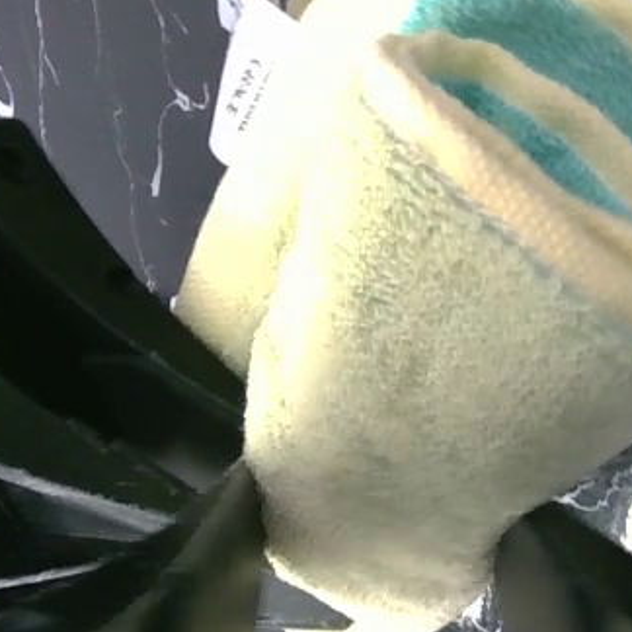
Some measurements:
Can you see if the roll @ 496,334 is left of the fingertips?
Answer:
No.
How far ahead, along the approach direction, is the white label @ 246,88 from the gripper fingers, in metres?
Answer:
Still 0.084 m.
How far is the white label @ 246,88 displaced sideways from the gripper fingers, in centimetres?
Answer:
Estimate: 3.0 cm to the left.
